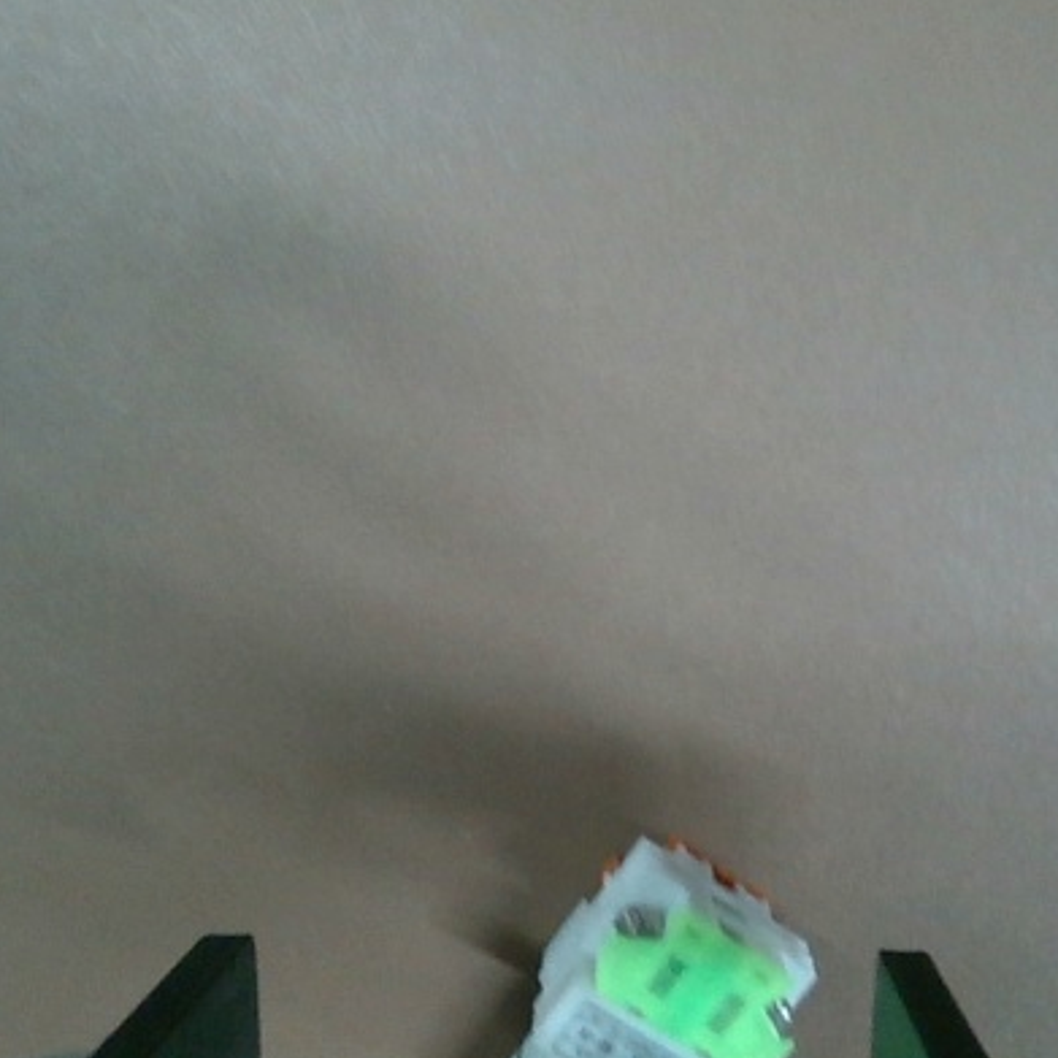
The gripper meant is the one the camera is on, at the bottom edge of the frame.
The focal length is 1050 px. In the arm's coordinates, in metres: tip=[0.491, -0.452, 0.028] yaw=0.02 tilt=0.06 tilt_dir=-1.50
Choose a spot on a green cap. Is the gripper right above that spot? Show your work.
Green cap: at (653, 1021)
Where the gripper would land: (569, 990)
Error right in the image ≈ 0.014 m
Error up in the image ≈ -0.005 m
Image right, in the arm's axes = (cos(yaw), sin(yaw)) = (cos(0.02), sin(0.02)) = (1.000, 0.020)
Image up, in the arm's axes = (-sin(yaw), cos(yaw)) = (-0.020, 1.000)
Move = error right · image right + error up · image up = 0.014 · (1.000, 0.020) + (-0.005) · (-0.020, 1.000) = (0.014, -0.005) m
Goal = tip + move = (0.491, -0.452) + (0.014, -0.005) = (0.505, -0.457) m
Distance to move = √(0.014² + (-0.005)²) = 0.015 m
Lined up (within 0.02 m)? 0.015 < 0.02, so yes
